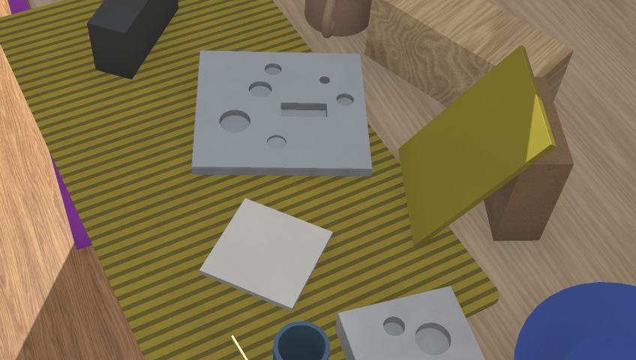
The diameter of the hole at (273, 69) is 1.7 cm.
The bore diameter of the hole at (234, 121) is 3.0 cm.
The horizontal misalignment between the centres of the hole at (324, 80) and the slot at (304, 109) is 4.8 cm.
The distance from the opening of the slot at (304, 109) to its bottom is 1.0 cm.
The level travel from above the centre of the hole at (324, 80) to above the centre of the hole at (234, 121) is 10.7 cm.
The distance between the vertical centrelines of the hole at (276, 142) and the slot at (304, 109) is 5.1 cm.
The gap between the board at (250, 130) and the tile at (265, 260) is 3.2 cm.
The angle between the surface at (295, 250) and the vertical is 90 degrees.
